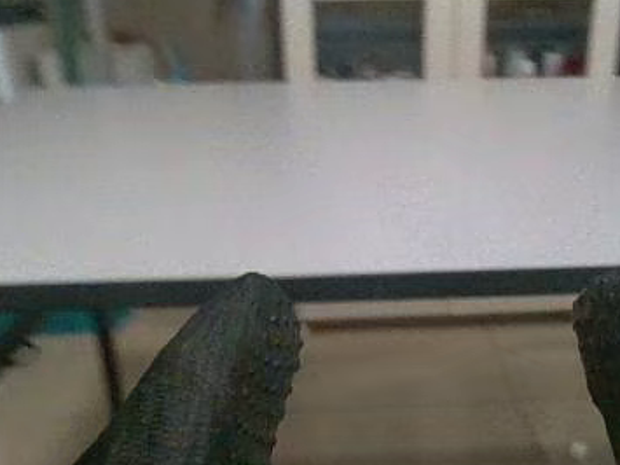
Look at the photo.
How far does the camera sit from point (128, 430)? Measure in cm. 6.8
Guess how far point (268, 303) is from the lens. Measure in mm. 93
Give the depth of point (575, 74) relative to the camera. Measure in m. 1.475
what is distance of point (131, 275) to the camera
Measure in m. 0.409
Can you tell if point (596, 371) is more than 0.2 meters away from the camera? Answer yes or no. No
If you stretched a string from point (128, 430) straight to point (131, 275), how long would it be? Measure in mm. 351
